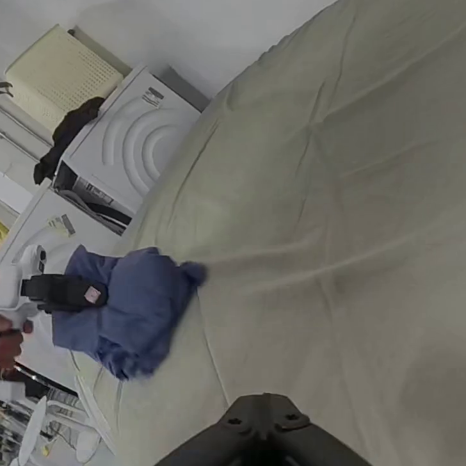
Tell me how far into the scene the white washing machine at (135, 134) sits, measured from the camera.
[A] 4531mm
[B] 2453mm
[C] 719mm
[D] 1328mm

[D] 1328mm

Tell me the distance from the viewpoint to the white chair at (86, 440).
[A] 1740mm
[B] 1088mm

[A] 1740mm

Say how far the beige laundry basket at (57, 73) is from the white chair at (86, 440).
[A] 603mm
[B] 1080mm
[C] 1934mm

[C] 1934mm

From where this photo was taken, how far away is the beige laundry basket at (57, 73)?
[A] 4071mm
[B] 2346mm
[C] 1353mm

[C] 1353mm

